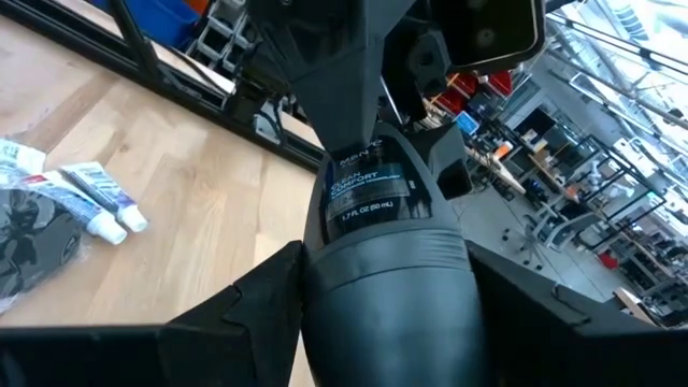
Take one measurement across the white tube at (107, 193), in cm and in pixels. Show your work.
True span ≈ 2.7 cm
Endpoints: (98, 202), (117, 184)
Span in pixels = sqrt((117 - 98)^2 + (202 - 184)^2) = 26 px
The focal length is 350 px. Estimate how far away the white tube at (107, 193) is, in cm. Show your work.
Distance = focal length * true span / span in pixels = 350 * 2.7 / 26 = 36.3 cm
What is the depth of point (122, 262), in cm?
32.3
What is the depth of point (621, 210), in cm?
484.6
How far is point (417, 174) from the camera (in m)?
0.10
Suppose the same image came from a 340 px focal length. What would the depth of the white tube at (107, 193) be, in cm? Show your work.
Distance = focal length * true span / span in pixels = 340 * 2.7 / 26 = 35.3 cm
